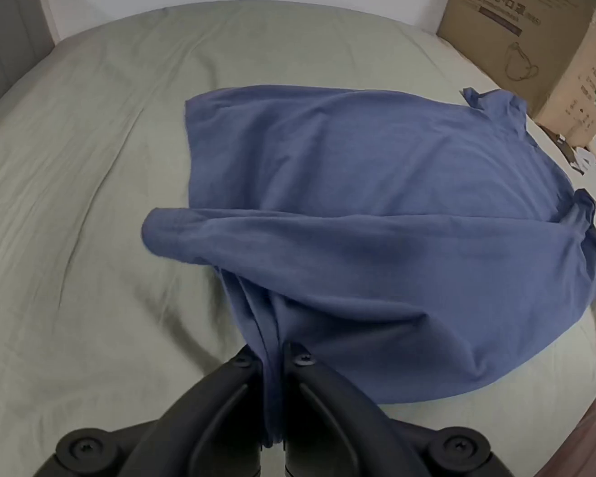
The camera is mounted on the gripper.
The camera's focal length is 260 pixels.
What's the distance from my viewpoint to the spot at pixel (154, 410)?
About 11.4 centimetres.

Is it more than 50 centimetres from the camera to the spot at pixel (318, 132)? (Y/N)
N

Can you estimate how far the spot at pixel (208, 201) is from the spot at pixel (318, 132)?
roughly 13.0 centimetres

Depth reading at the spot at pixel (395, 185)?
Roughly 22.3 centimetres.

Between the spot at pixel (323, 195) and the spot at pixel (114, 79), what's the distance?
My estimate is 36.7 centimetres.

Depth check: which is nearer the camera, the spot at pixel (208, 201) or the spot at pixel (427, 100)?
The spot at pixel (208, 201) is closer to the camera.

